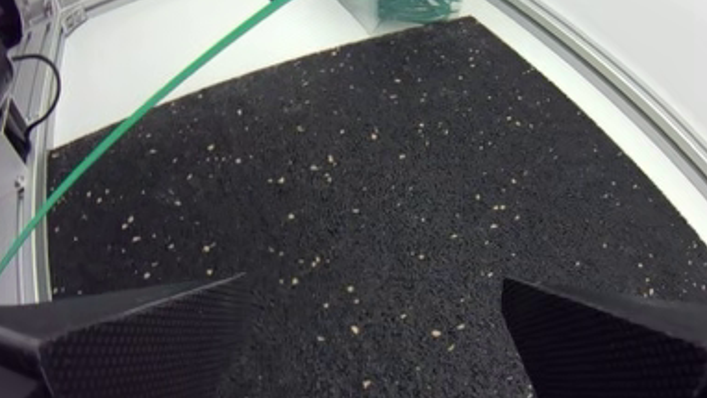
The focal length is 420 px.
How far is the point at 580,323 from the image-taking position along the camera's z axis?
65mm

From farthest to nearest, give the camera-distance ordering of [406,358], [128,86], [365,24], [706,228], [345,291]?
[365,24] → [128,86] → [706,228] → [345,291] → [406,358]

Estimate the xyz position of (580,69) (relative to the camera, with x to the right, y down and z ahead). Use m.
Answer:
(0.315, -0.179, 0.507)

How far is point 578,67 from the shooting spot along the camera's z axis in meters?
0.508

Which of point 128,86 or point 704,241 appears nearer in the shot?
point 704,241

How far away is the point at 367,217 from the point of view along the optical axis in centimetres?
35.4

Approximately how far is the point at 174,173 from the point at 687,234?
526 mm

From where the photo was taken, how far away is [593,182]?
1.242 feet

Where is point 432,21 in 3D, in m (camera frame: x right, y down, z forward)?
(0.107, -0.246, 0.539)

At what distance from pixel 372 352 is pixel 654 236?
0.297 m

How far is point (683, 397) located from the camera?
38 mm

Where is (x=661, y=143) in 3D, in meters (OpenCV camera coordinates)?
(0.389, -0.066, 0.427)

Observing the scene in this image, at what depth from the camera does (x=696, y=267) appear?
1.040 feet

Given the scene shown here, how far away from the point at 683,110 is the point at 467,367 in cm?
43.9

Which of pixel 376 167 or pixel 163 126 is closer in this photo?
pixel 376 167

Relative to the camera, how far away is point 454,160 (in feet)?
1.287

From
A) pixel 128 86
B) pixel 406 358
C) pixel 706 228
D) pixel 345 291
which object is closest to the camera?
pixel 406 358

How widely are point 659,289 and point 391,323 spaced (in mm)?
252

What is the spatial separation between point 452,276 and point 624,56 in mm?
421

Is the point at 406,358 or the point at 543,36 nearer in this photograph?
the point at 406,358

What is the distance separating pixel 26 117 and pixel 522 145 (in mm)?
575

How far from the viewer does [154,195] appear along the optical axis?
362 mm

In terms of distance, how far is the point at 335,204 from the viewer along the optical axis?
36.1cm
